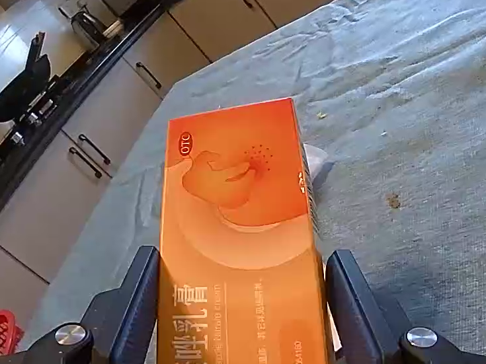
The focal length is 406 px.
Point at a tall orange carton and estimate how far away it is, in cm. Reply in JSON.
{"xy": [244, 251], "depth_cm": 11.4}
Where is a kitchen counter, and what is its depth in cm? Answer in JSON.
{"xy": [91, 66], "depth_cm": 128.8}
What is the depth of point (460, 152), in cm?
20.6
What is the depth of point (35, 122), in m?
1.189
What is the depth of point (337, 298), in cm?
10.3
